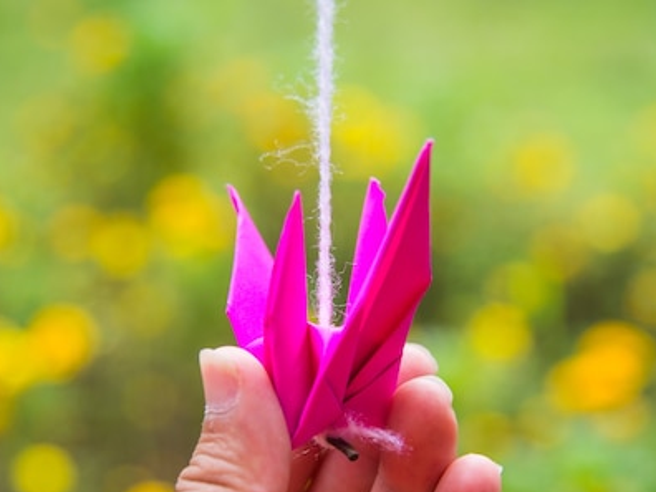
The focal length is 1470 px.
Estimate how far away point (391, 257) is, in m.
0.307
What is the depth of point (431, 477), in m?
0.361
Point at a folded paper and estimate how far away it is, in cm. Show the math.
Pixel: (370, 318)
Edge pixels: (294, 444), (426, 143)
Size in pixels = sqrt((426 - 294)^2 + (444 - 143)^2) = 329 px
Real size: about 7.2 cm
Distance from the camera = focal length * real size / size in pixels = 1470 * 7.2 / 329 = 32.2 cm
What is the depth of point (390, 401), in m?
0.345
